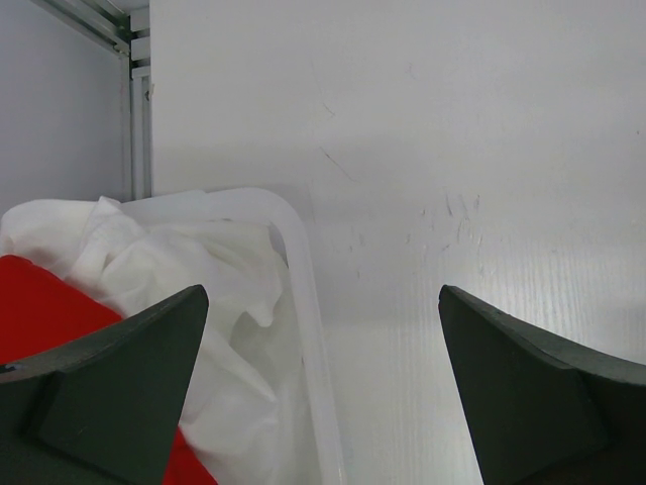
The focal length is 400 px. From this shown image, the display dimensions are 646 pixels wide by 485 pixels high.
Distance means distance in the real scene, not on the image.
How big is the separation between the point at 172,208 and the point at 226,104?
152mm

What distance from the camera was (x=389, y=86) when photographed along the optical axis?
314 mm

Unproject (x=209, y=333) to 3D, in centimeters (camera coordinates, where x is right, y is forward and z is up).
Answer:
(-6.3, 21.6, -4.6)

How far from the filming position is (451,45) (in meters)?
0.30

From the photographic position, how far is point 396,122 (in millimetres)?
312

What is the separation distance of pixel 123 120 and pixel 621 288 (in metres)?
0.48

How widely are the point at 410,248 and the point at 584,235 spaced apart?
12.1 centimetres

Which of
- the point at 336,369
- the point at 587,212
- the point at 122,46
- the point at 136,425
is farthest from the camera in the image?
the point at 122,46

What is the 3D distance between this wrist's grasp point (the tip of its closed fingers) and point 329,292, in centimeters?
17.6

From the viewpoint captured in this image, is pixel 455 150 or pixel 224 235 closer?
pixel 224 235

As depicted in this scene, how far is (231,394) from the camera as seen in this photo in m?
0.22

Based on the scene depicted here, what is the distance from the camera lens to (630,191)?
268 millimetres

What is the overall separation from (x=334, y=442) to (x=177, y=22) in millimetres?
380

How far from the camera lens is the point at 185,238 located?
0.747 ft

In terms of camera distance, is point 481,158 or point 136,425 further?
point 481,158

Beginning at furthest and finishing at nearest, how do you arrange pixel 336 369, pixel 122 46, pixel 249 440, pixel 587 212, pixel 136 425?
pixel 122 46 → pixel 336 369 → pixel 587 212 → pixel 249 440 → pixel 136 425

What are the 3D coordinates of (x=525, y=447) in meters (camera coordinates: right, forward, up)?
(0.044, 0.086, -0.044)

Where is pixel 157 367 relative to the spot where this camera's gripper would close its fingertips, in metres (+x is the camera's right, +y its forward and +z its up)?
(-0.044, -0.042, -0.015)

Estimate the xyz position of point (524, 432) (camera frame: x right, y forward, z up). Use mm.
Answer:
(44, 87, -41)

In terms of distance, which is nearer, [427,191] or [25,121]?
[427,191]

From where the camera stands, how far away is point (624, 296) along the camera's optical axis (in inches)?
10.57

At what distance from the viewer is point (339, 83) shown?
1.065 feet

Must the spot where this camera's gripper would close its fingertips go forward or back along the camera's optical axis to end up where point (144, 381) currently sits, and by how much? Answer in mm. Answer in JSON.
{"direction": "back", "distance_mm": 49}

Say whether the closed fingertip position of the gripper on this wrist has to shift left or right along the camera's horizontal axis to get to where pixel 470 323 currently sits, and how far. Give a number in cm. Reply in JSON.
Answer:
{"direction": "right", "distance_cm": 4.5}

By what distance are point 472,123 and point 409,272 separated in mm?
122

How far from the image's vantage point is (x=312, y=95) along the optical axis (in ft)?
1.08

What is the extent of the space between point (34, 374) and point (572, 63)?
1.136 feet
